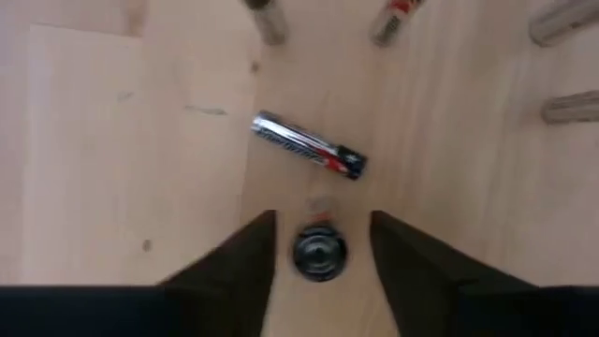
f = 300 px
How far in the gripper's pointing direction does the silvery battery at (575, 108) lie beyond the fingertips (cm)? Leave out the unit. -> 1.7
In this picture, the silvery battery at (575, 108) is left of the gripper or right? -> right
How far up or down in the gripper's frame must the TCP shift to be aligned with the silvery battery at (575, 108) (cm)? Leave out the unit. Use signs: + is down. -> -3.9
